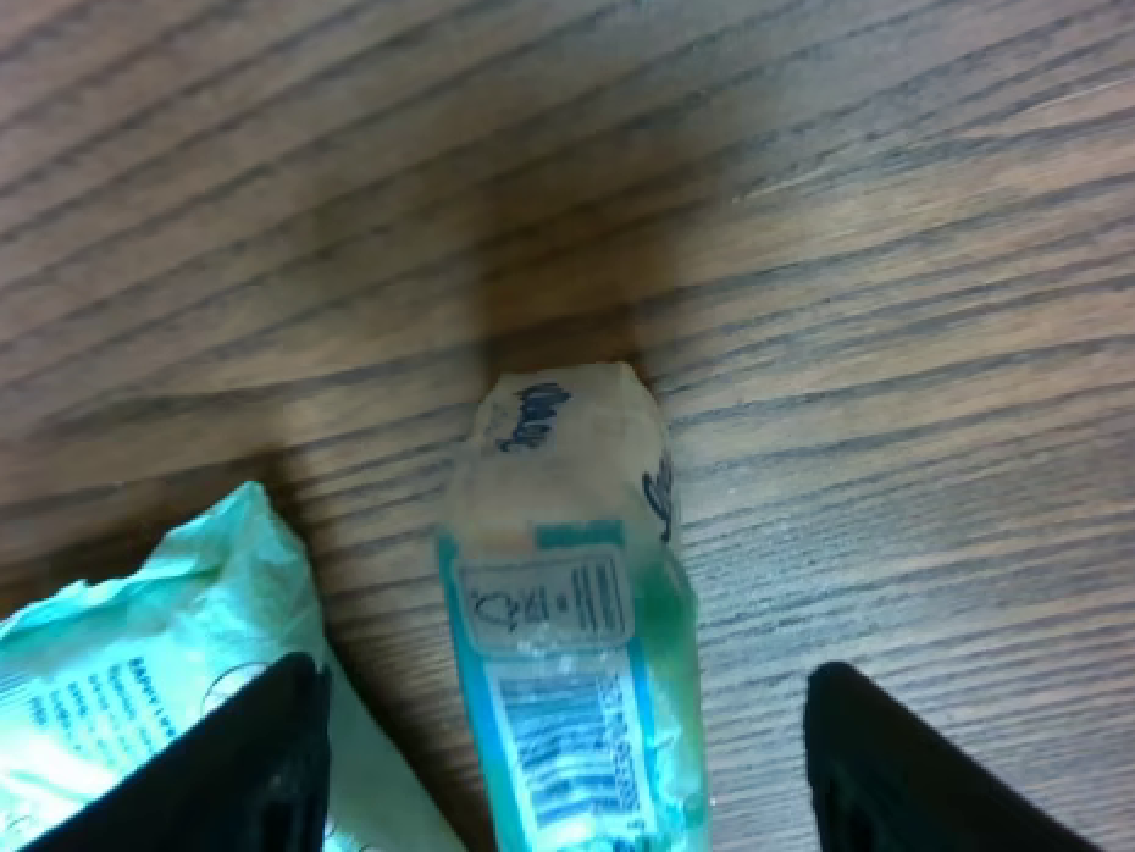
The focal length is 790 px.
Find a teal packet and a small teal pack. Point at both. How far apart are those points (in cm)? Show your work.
Teal packet: at (6, 728), depth ≈ 11.4 cm
Small teal pack: at (565, 584), depth ≈ 8.2 cm
Gap in the image plane ≈ 8.7 cm
Depth gap = 11.4 - 8.2 = 3.2 cm
Total distance = √(gap in the image plane² + depth gap²) = √(8.7² + 3.2²) = 9.3 cm
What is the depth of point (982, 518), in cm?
14.0
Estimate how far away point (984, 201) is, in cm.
12.0
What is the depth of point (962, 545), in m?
0.142
